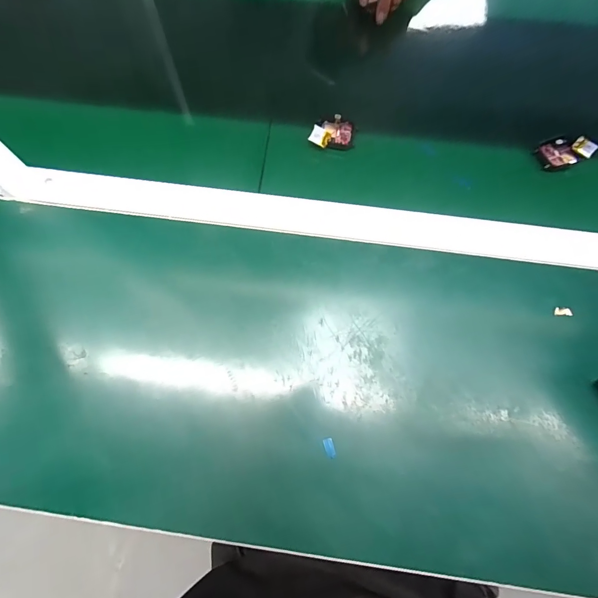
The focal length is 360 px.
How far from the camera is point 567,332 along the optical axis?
1.264ft

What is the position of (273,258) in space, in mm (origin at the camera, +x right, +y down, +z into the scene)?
(-45, -65, 587)

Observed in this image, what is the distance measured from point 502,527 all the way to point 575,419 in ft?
0.421

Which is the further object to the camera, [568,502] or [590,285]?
[590,285]

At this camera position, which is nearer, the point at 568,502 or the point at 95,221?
the point at 568,502

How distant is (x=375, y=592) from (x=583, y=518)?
0.699 feet

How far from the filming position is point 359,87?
1.116 m

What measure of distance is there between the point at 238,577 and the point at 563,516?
0.320m

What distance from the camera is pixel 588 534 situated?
336 millimetres

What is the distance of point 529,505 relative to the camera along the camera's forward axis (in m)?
0.343

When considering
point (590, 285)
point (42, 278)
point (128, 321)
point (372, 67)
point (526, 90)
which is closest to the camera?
point (590, 285)

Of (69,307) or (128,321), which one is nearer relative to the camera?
(69,307)

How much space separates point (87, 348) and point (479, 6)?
122.5cm

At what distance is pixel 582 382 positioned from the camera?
1.225ft

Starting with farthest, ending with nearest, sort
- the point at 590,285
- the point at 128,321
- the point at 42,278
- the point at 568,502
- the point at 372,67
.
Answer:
the point at 372,67 → the point at 128,321 → the point at 42,278 → the point at 590,285 → the point at 568,502

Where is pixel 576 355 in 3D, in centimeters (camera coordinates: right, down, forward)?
(27.8, 5.8, 38.2)

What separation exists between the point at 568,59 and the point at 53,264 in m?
1.689

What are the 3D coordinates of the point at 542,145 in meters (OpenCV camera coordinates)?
(0.285, -0.181, 0.448)

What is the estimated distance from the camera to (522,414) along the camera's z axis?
14.10 inches

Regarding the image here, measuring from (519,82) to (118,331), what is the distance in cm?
159.7

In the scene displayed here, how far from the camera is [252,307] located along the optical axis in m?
0.601

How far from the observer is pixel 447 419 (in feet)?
1.146

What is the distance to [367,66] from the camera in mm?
1074
